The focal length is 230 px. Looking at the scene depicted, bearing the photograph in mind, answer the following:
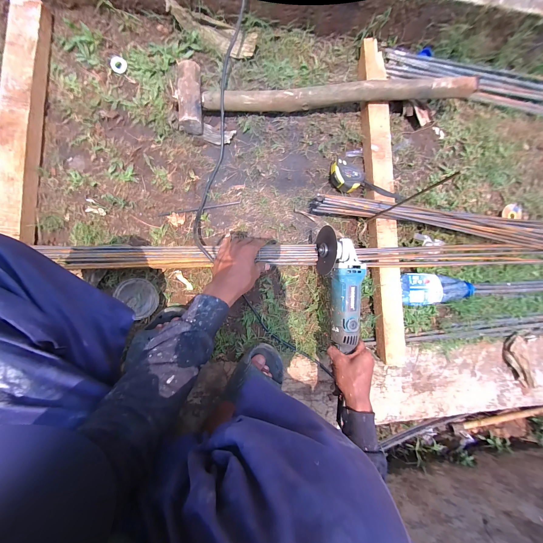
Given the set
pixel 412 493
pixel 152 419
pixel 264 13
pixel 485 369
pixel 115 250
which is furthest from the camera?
pixel 412 493

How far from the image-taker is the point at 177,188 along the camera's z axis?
520 millimetres

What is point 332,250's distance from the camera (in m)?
0.435

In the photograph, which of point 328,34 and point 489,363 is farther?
point 489,363

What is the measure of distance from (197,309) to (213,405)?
303 mm

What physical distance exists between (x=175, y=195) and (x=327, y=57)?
507mm

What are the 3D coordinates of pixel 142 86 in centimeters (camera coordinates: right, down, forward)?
(-29.4, -42.0, 51.8)

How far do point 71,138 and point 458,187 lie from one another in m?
0.952

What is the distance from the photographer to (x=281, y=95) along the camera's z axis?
19.73 inches

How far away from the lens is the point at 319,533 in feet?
0.409

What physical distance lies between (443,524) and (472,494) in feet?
0.761

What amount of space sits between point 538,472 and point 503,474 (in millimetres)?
179

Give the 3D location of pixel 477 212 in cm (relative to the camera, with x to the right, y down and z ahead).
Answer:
(55.8, -16.1, 61.8)

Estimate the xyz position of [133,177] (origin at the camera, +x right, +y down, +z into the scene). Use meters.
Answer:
(-0.309, -0.209, 0.509)

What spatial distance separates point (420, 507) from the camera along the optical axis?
91.9 cm

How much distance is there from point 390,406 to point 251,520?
1.908 ft

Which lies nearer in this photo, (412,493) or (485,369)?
(485,369)

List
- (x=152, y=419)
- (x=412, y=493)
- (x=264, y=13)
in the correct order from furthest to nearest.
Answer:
1. (x=412, y=493)
2. (x=264, y=13)
3. (x=152, y=419)

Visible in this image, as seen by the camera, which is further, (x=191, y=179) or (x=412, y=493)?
(x=412, y=493)

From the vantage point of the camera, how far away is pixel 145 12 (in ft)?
1.668

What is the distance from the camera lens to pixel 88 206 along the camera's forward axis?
0.495m

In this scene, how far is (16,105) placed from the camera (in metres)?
0.451

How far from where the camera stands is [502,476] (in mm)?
1065
